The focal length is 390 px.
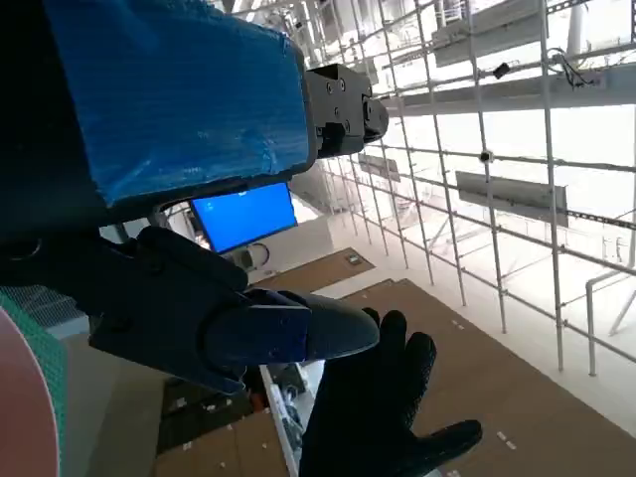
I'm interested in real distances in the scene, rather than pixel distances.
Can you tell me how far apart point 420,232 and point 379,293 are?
1035 mm

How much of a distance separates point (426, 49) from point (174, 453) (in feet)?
11.51

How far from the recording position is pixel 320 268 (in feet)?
13.82

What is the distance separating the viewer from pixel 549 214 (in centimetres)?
274.5

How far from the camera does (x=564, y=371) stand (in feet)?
8.18

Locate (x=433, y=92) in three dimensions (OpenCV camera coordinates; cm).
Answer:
(101.5, -128.6, 336.6)

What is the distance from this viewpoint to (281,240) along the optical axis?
4072 millimetres

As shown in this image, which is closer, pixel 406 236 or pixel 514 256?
pixel 514 256

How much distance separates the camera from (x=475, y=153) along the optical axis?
318.0cm

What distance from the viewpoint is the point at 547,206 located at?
2.73 metres

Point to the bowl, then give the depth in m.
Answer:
(15, 397), 0.276 m

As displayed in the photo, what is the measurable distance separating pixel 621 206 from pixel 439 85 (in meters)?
1.66

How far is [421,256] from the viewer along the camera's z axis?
13.639 feet

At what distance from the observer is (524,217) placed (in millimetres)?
2969

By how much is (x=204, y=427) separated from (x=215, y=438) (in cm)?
12.1

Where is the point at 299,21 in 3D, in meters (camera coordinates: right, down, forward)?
(-0.200, -2.558, 4.504)

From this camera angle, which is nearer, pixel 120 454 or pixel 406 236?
pixel 120 454

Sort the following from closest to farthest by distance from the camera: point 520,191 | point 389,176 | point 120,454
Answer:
point 120,454
point 520,191
point 389,176
